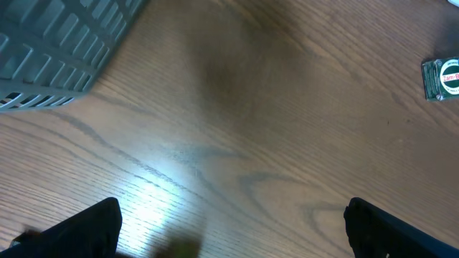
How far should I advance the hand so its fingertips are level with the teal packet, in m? 0.297
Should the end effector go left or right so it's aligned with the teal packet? right
